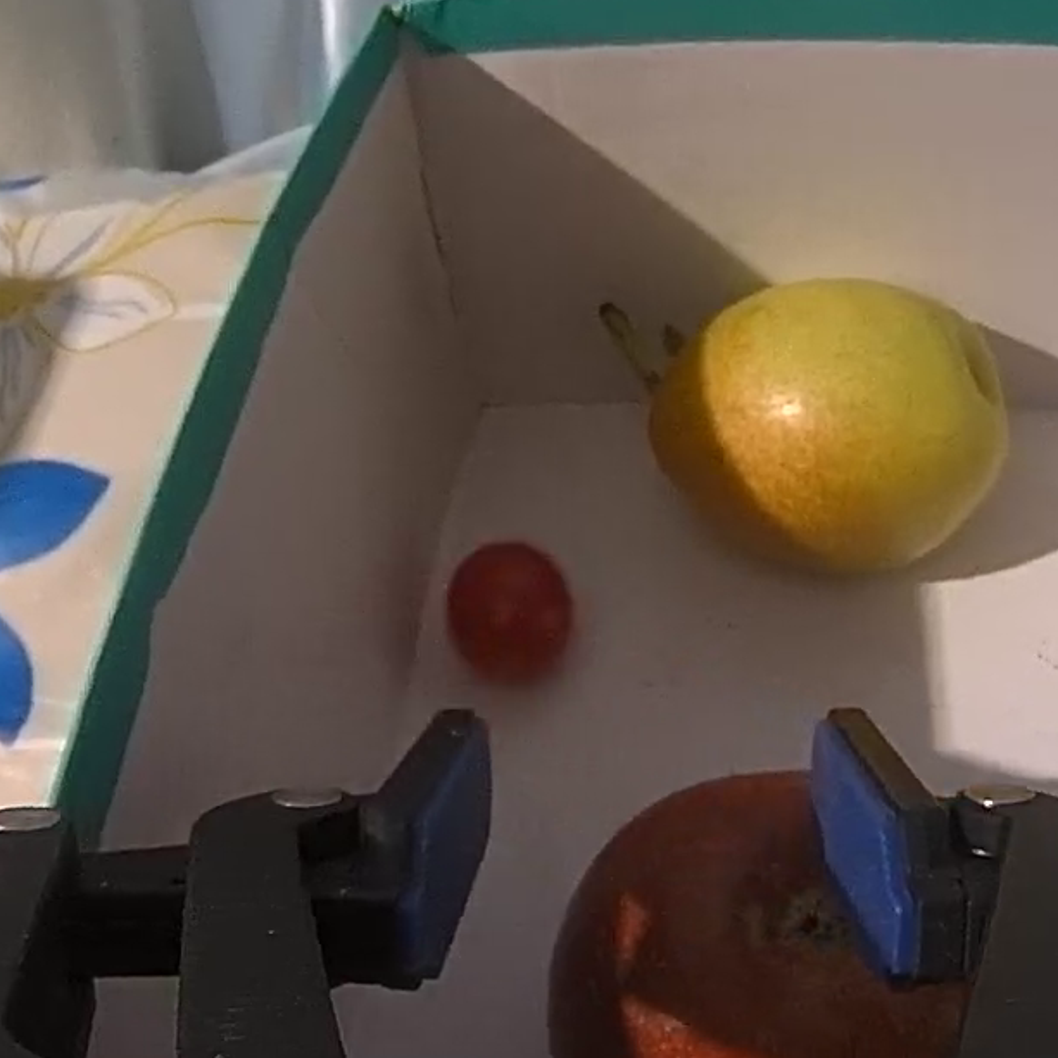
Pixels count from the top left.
### If things can only be pushed leftward in the camera's view, which of the cherry tomato at (511, 608) or the pear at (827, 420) should be pushed to widen the gap between them?
the cherry tomato

### If you numbered the pear and the cherry tomato at (511, 608) from left to right, which would get number 1: the cherry tomato at (511, 608) or the pear?
the cherry tomato

### If someone subtracted the length of the cherry tomato at (511, 608) from the length of the pear and got a negative number, did they make an error?
yes

### If the image is read out row by row starting from the top, is the pear reached before the cherry tomato at (511, 608)?
yes

### When handing tools across in bottom-to-top image order, which of the pear or the cherry tomato at (511, 608) passes over last?
the pear

### True or false: the cherry tomato at (511, 608) is not larger than the pear in real life?
true

